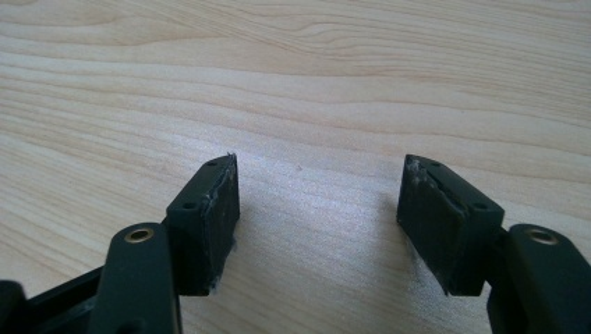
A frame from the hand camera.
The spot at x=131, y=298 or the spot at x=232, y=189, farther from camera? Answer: spot at x=232, y=189
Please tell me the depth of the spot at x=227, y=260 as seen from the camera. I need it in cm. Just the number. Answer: 10.0
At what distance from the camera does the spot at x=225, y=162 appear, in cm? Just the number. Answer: 8.8
